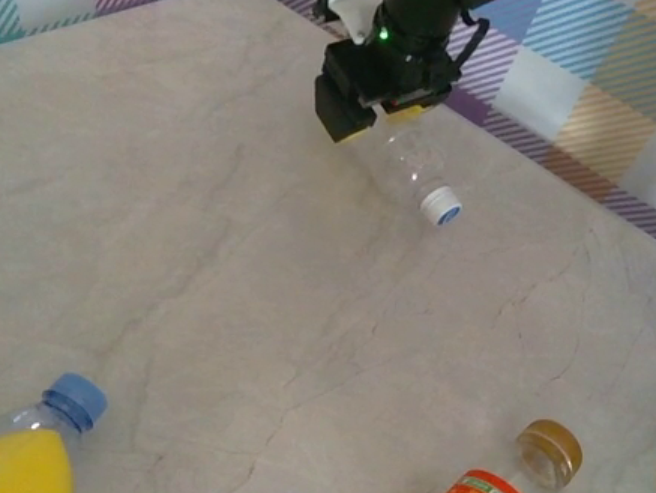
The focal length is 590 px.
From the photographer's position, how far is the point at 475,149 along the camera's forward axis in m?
0.631

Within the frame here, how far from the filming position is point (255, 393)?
393 millimetres

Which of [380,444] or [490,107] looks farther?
[490,107]

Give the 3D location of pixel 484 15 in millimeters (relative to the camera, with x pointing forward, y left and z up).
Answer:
(670, -182, 268)

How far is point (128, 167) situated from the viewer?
505mm

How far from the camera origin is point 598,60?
0.614m

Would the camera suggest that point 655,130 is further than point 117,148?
Yes

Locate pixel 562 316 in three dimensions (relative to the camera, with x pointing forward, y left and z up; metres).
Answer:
(0.493, -0.200, -0.060)

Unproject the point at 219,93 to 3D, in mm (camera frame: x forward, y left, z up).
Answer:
(600, 109, 154)

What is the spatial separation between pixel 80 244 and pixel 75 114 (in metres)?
0.155

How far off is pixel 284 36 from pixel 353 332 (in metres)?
0.416

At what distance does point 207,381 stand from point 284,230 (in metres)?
0.150

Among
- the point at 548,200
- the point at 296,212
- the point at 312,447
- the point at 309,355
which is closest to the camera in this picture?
the point at 312,447

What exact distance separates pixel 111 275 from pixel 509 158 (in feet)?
1.387

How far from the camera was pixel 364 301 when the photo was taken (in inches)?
18.16

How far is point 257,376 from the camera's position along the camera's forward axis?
0.400m

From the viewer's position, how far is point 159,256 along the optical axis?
1.477ft

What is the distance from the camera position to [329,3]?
49.9cm

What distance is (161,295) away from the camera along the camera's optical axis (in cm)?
42.8

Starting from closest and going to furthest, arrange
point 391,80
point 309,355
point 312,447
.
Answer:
point 312,447, point 309,355, point 391,80

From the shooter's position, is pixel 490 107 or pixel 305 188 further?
pixel 490 107

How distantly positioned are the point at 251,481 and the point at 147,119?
346mm

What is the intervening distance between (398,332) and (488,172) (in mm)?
244
